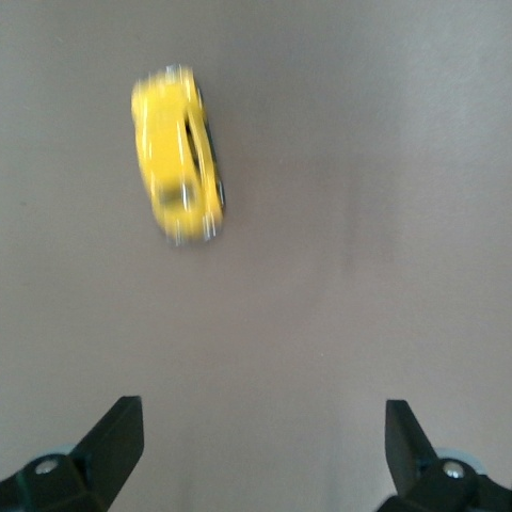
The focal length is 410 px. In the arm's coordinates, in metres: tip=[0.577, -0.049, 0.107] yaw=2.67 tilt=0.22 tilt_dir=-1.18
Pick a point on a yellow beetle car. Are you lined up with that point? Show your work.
Yellow beetle car: pixel (177, 162)
Spot straight below the gripper: (306, 351)
Offset right in the image ≈ -0.067 m
Offset up in the image ≈ 0.118 m
Image right, in the arm's axes = (cos(yaw), sin(yaw)) = (cos(2.67), sin(2.67)) = (-0.891, 0.454)
Image up, in the arm's axes = (-sin(yaw), cos(yaw)) = (-0.454, -0.891)
Move = offset right × image right + offset up × image up = -0.067 × (-0.891, 0.454) + 0.118 × (-0.454, -0.891) = (0.006, -0.136) m
Target = tip + move = (0.577, -0.049) + (0.006, -0.136) = (0.583, -0.185) m
Length of the move = √(0.006² + (-0.136)²) = 0.136 m
Lined up (within 0.02 m)? 0.136 ≥ 0.02, so no
